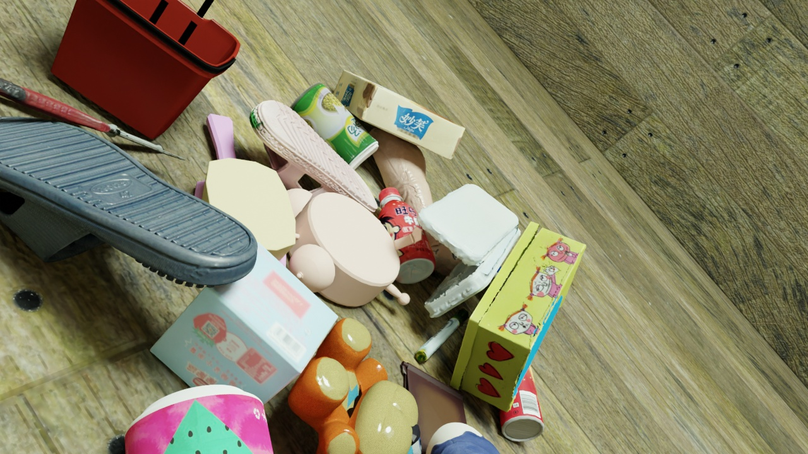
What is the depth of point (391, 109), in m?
0.872
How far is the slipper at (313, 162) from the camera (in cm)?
71.3
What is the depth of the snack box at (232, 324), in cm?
46.2
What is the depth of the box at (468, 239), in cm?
74.7
